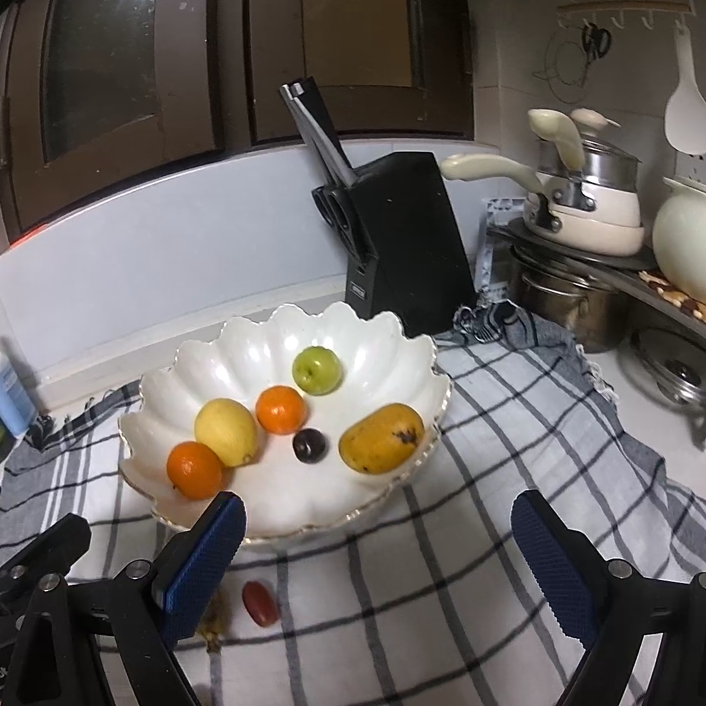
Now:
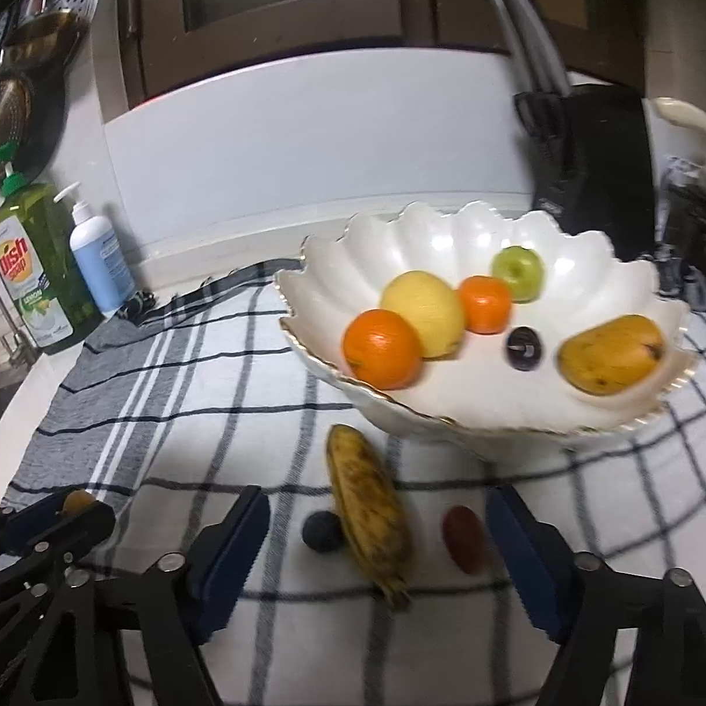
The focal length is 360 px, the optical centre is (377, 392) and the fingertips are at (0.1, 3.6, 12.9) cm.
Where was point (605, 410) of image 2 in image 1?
[373, 490]
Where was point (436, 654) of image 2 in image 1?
[252, 683]
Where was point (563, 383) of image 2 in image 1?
[344, 468]
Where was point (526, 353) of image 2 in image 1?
[307, 452]
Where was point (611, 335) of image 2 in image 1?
[369, 428]
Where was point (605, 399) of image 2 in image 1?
[376, 480]
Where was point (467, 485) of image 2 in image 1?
[265, 564]
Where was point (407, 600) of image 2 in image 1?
[218, 646]
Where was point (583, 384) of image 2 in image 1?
[357, 468]
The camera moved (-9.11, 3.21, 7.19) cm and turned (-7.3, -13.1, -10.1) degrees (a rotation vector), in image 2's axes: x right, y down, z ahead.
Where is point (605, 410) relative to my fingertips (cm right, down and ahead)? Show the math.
In image 1: (373, 490)
Lens distortion: too large to triangulate
Depth ≈ 18.2 cm
Right of the camera ≈ 13.5 cm
Down from the camera ≈ 1.0 cm
From the fingertips = (right, down, depth) - fingertips = (13.5, 1.0, 18.2) - (0.1, 3.6, 12.9) = (13.4, -2.6, 5.3) cm
Between the fingers? no
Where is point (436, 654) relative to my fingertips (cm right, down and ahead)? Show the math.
In image 1: (252, 683)
Lens distortion: too large to triangulate
Depth ≈ 12.3 cm
Right of the camera ≈ 2.5 cm
Down from the camera ≈ 11.2 cm
From the fingertips = (right, down, depth) - fingertips = (2.5, 11.2, 12.3) - (0.1, 3.6, 12.9) = (2.4, 7.6, -0.6) cm
Between the fingers? no
